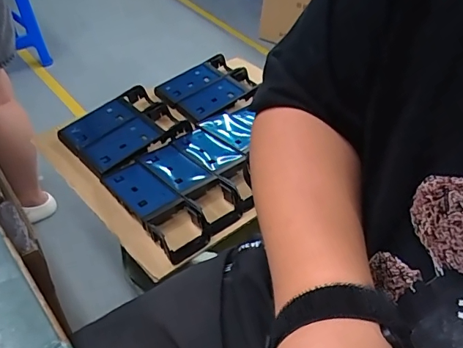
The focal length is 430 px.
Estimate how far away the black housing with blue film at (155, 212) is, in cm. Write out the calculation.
Edge pixels: (124, 167), (198, 251)
Actual size ~ 18.2 cm
Size in pixels = sqrt((198 - 124)**2 + (251 - 167)**2) = 112 px
Depth = focal length * actual size / size in pixels = 430 * 18.2 / 112 = 69.9 cm
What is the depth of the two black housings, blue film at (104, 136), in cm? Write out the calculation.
Edge pixels: (75, 155), (144, 114)
Actual size ~ 16.0 cm
Size in pixels = sqrt((144 - 75)**2 + (155 - 114)**2) = 80 px
Depth = focal length * actual size / size in pixels = 430 * 16.0 / 80 = 86.0 cm
